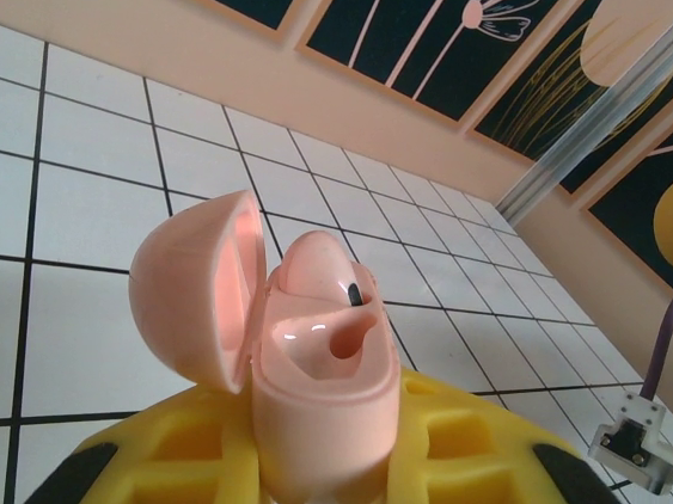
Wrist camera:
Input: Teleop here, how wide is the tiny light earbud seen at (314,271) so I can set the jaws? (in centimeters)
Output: 1.2cm
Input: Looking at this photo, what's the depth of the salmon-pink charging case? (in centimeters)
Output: 7.3cm
